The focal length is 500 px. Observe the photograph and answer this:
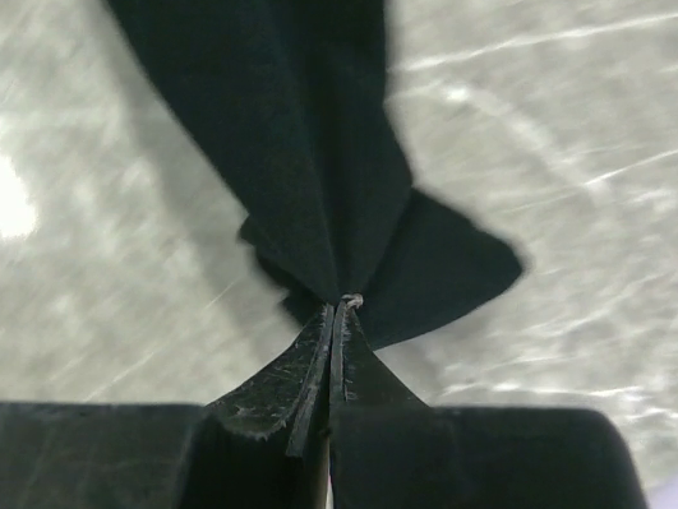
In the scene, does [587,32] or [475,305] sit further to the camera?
[587,32]

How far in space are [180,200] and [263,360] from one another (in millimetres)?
117

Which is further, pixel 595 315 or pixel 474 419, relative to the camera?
pixel 595 315

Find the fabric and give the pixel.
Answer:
(280, 119)

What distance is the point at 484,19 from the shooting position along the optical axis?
37.4cm

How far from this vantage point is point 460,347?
0.369 m

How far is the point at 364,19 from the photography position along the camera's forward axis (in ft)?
1.133

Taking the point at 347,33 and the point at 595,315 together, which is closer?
the point at 347,33

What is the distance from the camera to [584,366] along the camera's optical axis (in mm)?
396

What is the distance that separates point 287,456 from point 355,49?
328mm

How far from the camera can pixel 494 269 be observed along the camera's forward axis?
1.209 feet

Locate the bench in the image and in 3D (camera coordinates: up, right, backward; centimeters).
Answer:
(573, 144), at (8.7, 18.7, -39.3)

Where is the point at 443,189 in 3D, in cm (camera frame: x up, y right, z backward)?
(4.8, 7.7, -36.5)

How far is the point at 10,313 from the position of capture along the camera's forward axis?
0.299 metres

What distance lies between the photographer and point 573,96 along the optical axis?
392mm

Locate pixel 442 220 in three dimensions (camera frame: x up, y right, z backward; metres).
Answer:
(0.025, 0.074, -0.355)

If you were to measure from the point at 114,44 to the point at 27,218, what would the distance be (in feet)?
0.390

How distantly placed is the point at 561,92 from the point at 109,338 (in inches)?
14.69

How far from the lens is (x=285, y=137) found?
0.945ft
